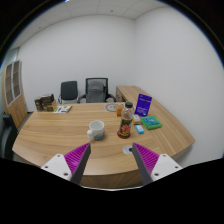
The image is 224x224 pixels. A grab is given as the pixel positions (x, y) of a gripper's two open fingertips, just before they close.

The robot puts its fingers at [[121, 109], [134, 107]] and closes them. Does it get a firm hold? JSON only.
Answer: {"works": true}

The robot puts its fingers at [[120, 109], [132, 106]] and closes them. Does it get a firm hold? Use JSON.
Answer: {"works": true}

